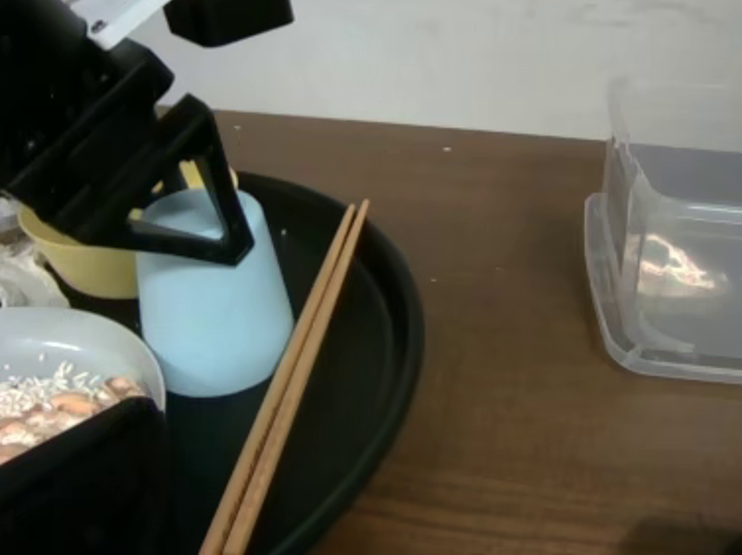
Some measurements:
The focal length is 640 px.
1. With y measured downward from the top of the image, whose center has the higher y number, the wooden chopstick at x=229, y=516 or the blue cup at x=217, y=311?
The wooden chopstick.
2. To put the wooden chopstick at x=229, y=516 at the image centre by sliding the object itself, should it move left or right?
Right.
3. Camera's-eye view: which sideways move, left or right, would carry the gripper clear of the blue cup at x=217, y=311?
Right.
